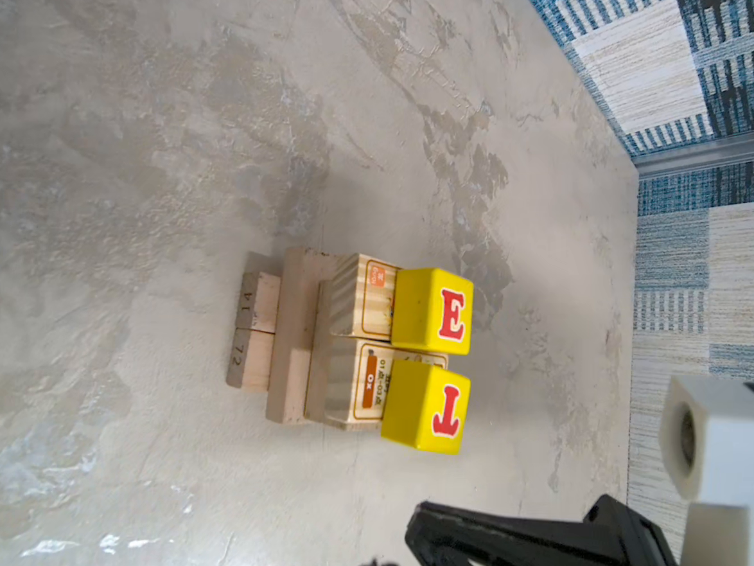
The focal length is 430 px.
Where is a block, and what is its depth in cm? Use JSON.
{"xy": [427, 392], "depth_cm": 15.8}
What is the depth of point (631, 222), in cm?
72.5
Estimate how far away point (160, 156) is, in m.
0.180
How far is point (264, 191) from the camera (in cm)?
21.5
